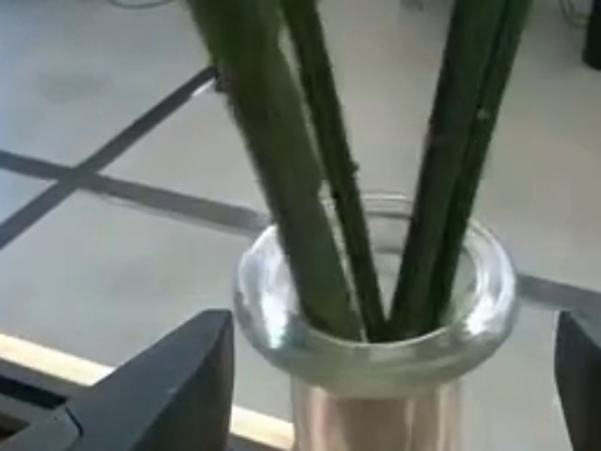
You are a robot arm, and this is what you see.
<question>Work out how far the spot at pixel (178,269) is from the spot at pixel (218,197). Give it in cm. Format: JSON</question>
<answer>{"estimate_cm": 27.6}</answer>
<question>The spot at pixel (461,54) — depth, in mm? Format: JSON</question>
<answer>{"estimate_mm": 74}</answer>
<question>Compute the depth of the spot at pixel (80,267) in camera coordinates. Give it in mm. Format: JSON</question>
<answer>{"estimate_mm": 1697}</answer>
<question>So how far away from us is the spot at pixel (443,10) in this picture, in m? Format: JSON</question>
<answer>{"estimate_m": 2.742}</answer>
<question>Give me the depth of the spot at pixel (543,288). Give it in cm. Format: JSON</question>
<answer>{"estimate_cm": 153.9}</answer>
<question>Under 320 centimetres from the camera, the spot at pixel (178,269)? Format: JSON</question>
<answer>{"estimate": true}</answer>
